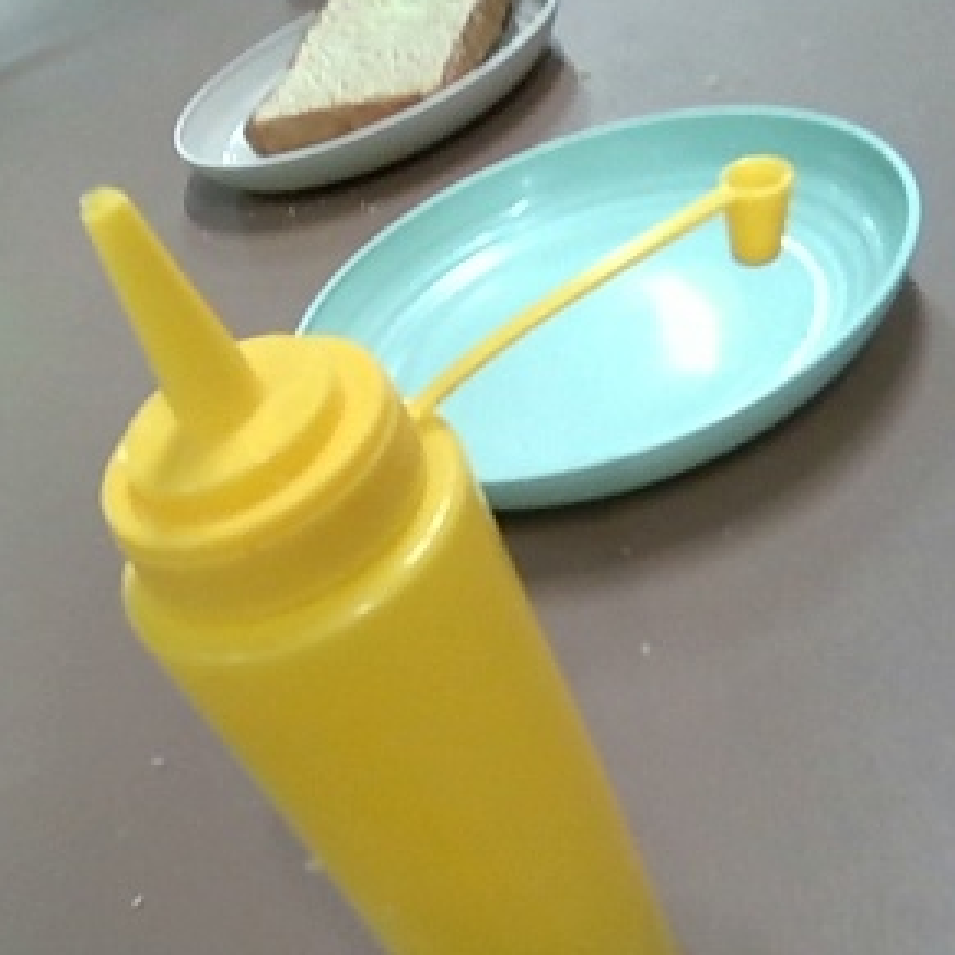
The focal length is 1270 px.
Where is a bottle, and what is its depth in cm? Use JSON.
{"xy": [326, 589], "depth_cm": 14.4}
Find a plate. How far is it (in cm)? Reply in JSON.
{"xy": [684, 359], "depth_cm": 38.0}
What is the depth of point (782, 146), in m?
0.42
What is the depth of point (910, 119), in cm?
43.9
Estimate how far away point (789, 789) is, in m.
0.27
